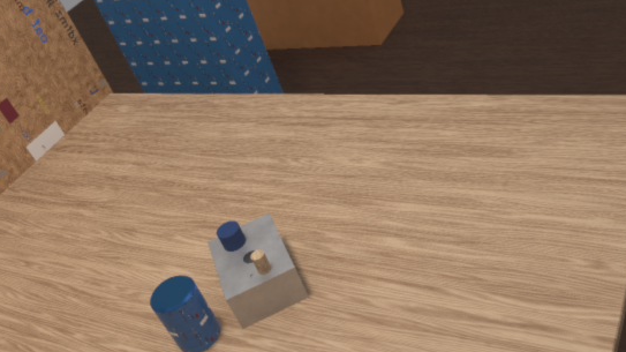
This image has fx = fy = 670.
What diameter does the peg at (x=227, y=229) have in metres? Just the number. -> 0.040
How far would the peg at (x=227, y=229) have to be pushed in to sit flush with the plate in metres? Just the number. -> 0.032
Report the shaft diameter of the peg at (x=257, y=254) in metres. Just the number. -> 0.022
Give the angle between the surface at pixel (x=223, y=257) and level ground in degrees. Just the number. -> 0
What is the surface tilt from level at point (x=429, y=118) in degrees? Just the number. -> 0
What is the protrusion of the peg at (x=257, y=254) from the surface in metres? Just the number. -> 0.034
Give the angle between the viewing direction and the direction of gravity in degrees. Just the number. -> 55
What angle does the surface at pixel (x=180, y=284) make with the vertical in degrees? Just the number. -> 90
